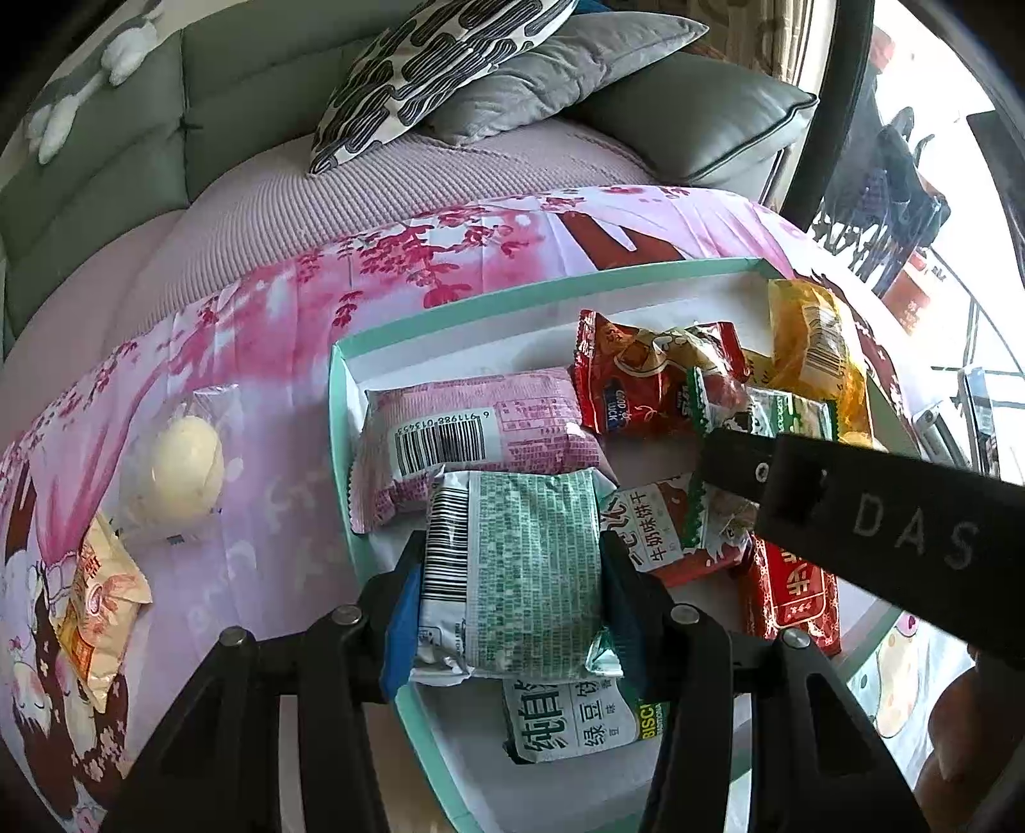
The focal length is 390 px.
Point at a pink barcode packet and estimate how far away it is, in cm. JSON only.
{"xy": [514, 420], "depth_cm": 13.9}
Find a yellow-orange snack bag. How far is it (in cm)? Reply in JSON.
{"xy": [817, 348], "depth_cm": 13.3}
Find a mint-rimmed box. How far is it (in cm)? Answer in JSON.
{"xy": [524, 328], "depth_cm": 20.6}
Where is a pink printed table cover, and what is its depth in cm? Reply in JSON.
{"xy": [275, 568], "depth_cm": 14.5}
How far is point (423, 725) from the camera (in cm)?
10.2
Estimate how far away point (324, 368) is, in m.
0.201
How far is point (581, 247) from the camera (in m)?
0.254
